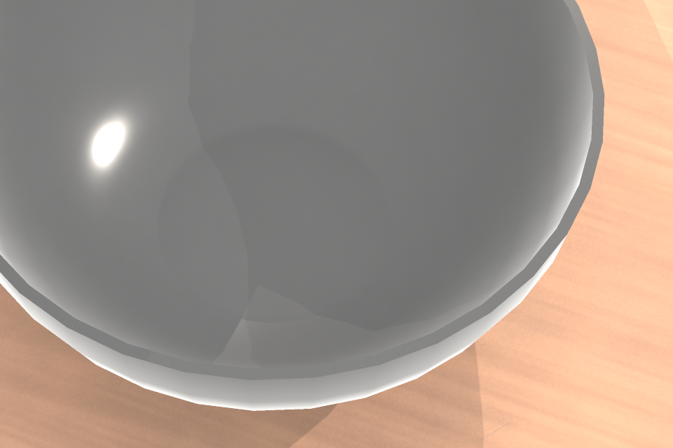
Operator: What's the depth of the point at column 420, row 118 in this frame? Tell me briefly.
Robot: Roughly 470 mm from the viewpoint.
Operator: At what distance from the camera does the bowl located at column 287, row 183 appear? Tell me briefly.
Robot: 466 mm.
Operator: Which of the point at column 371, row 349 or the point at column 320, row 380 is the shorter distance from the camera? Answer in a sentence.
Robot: The closer one is the point at column 320, row 380.
